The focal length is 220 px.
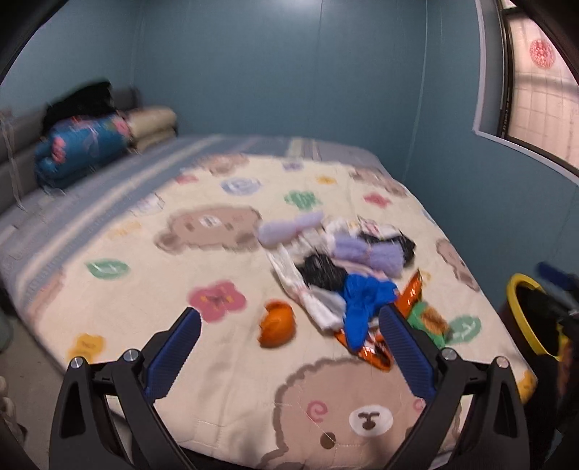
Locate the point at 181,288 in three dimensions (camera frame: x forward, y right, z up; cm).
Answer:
(30.4, -16.2, -6.5)

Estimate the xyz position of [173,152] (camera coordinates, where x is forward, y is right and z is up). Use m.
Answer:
(1.182, -0.736, 0.595)

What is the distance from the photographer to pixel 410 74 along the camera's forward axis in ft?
3.786

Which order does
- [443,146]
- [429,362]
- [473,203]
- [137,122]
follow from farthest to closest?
[137,122] > [443,146] > [473,203] > [429,362]

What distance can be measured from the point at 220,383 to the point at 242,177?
0.603m

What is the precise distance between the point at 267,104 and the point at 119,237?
160.7 cm

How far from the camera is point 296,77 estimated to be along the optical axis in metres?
1.358

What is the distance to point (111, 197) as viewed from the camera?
2.078 feet

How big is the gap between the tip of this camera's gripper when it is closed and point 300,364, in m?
0.138

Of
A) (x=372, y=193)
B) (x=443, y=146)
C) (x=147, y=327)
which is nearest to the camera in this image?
(x=147, y=327)

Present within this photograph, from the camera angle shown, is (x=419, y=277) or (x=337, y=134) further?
(x=337, y=134)

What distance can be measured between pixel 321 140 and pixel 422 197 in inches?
35.24

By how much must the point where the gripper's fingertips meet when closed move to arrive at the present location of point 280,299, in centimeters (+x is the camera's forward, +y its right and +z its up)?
(18.2, -1.2, -4.2)

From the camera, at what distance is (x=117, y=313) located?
9.29 inches

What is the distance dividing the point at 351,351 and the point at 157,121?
192.3 centimetres

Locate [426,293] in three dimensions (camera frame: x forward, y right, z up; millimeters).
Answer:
(323, 235, -82)

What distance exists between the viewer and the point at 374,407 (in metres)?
0.173

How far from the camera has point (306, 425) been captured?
16.3 cm

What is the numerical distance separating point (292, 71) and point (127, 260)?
1.729 m

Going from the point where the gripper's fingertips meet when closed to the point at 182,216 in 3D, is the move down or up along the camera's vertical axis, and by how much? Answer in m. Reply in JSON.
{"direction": "up", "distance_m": 0.105}

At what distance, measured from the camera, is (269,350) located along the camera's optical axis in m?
0.239

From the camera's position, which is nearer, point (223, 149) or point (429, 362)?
point (429, 362)

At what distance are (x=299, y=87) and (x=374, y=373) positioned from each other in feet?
5.967

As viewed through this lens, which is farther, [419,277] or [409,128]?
[409,128]

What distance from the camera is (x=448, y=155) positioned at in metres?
0.975

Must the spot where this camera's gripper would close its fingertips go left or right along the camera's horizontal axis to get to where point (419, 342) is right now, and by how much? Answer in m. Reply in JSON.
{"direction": "right", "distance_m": 0.055}

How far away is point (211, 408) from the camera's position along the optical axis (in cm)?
16.9
